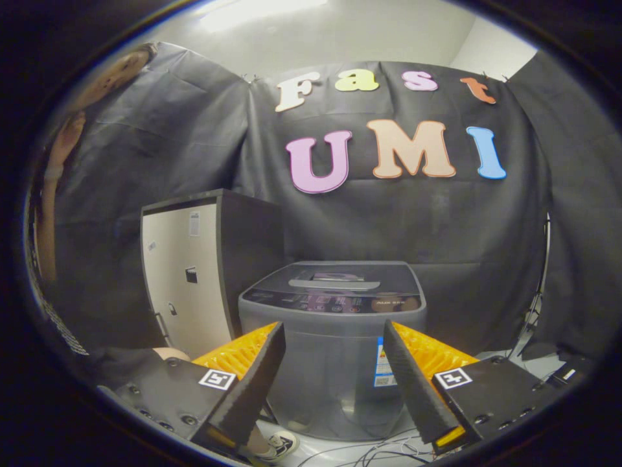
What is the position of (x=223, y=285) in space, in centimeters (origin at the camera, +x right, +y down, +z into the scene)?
(-19.1, 12.5, 41.9)

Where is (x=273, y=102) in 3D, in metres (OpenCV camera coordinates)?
(-0.233, -0.807, 0.924)

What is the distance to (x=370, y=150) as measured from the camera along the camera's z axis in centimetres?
74.2

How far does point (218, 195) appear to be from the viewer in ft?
1.293

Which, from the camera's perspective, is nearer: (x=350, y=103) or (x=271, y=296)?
(x=271, y=296)

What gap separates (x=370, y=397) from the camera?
324 millimetres

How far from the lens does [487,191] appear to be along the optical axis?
1.985 ft

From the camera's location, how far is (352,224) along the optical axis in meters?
0.798

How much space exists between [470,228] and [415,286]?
0.465 meters

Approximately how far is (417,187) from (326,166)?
371mm

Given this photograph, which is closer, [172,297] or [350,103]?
[172,297]

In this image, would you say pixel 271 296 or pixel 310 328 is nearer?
pixel 310 328

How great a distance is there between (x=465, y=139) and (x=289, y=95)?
0.885 meters

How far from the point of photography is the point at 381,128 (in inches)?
27.67

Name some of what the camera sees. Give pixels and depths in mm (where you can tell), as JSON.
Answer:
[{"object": "tall cabinet", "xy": [188, 279], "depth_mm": 442}, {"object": "washing machine", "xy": [332, 350], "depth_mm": 337}, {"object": "shoe", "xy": [280, 445]}, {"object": "pale handle bar", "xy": [335, 284], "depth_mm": 468}]

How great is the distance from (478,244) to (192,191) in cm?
117.1

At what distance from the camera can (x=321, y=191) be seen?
32.98 inches

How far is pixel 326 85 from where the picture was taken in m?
0.828
